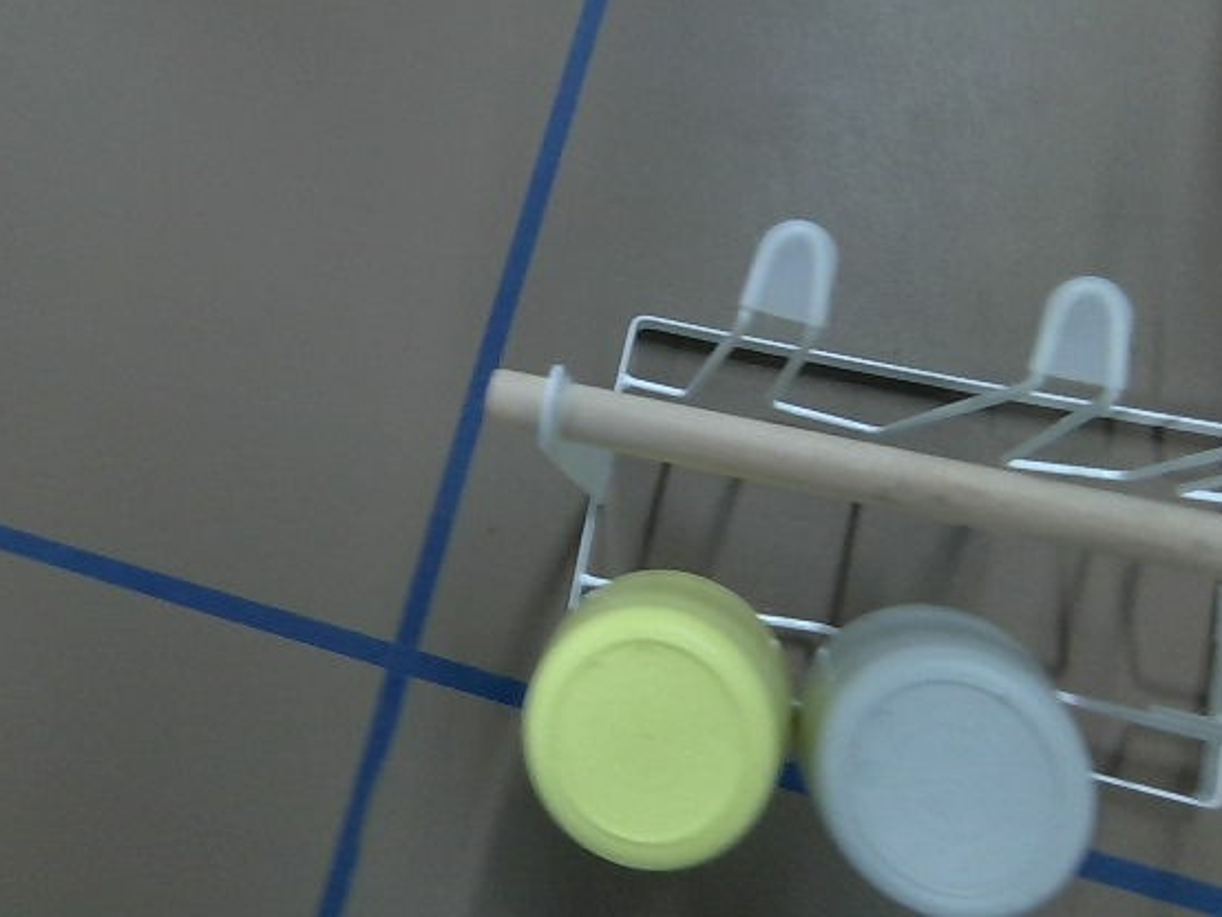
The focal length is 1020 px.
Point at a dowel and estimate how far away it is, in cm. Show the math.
Pixel: (951, 491)
Opposite edges: (910, 511), (922, 453)
Apparent span = sqrt((922 - 910)^2 + (511 - 453)^2) = 59 px
True span ≈ 1.3 cm
Distance = focal length * true span / apparent span = 1020 * 1.3 / 59 = 22.5 cm
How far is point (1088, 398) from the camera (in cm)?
38.0
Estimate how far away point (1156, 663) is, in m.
0.362
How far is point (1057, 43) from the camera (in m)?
0.414
